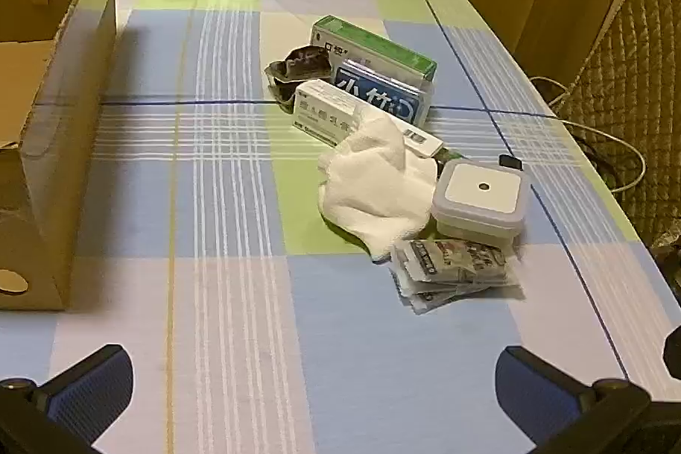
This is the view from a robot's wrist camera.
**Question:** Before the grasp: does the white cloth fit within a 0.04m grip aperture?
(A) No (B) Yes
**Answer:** A

